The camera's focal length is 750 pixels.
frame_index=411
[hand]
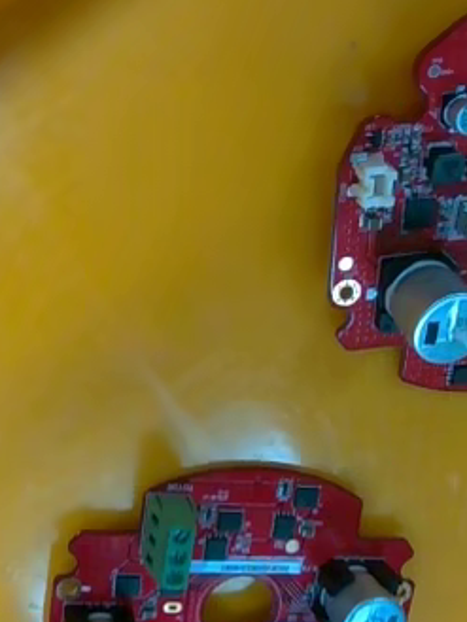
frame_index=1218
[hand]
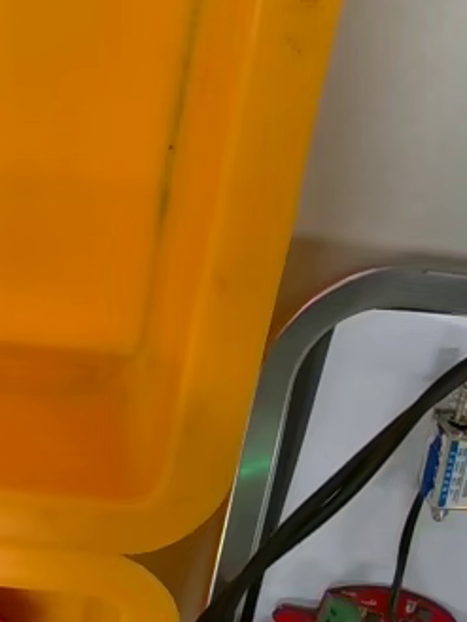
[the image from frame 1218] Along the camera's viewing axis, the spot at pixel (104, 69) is 7.7 inches out.
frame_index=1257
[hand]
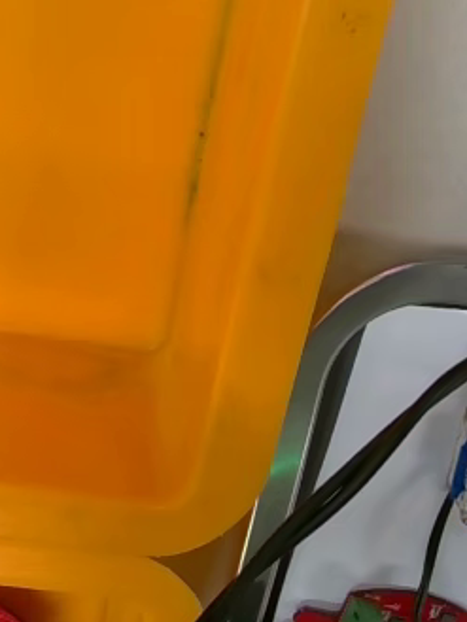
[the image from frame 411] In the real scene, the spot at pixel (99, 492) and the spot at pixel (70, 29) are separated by 3.9 inches, point to point.
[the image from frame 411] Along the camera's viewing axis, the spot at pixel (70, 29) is 5.1 inches out.
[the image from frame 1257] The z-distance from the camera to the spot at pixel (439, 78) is 7.9 inches.
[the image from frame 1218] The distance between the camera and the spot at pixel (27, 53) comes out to 7.5 inches.
